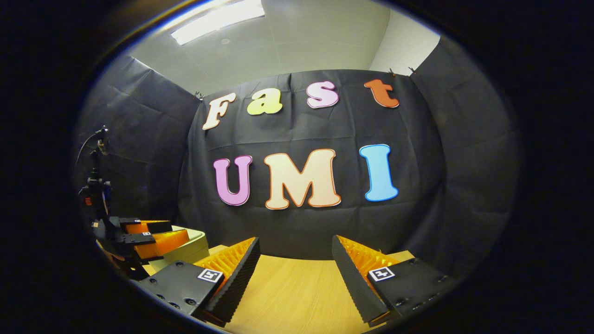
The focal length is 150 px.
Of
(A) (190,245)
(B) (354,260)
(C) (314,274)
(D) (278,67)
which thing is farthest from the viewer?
(D) (278,67)

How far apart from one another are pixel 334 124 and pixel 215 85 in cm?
212.2

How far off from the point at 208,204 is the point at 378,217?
1009 millimetres

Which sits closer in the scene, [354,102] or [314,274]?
[314,274]

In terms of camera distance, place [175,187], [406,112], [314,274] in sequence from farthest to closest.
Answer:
[175,187]
[406,112]
[314,274]

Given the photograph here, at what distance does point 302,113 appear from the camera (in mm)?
798

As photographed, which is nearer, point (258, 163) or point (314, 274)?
point (314, 274)

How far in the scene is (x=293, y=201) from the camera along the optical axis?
717mm

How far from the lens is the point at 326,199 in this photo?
0.683 m

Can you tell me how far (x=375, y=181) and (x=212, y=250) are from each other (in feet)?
3.380

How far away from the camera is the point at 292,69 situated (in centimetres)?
173.7

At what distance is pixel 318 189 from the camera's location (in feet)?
2.292

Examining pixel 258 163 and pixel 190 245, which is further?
pixel 258 163

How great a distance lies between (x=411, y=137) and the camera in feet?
2.016

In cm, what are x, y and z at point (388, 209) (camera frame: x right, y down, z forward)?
(44.6, 21.7, 59.7)

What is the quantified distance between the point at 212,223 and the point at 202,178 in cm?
35.2

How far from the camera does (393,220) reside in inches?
22.87

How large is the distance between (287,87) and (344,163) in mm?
685

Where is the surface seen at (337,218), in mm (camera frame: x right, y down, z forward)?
(193, 261, 654)

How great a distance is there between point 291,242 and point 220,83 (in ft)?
8.059

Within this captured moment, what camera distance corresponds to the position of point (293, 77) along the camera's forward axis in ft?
2.882

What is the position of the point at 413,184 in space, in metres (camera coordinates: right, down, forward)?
(0.591, 0.078, 0.577)

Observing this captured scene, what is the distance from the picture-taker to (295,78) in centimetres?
87.2
